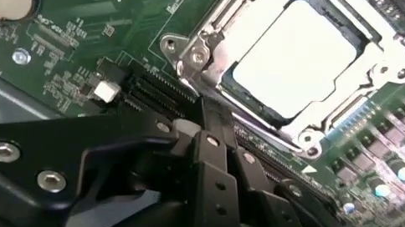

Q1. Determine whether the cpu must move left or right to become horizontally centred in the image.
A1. left

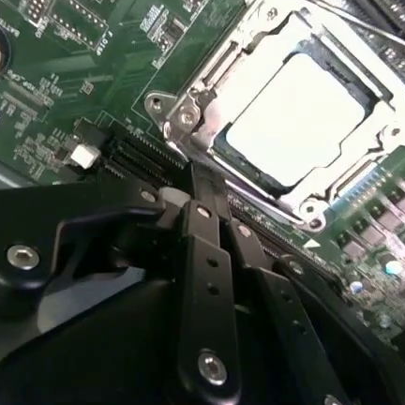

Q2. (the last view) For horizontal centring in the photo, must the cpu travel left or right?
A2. left

